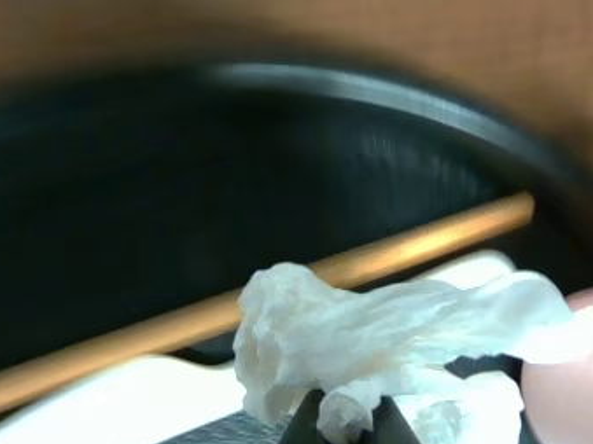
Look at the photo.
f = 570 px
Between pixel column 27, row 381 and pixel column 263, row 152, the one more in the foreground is pixel column 27, row 381.
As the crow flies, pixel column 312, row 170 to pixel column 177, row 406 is 8 cm.
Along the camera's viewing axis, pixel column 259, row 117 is 17 cm out.
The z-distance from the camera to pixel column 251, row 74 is 16 cm.
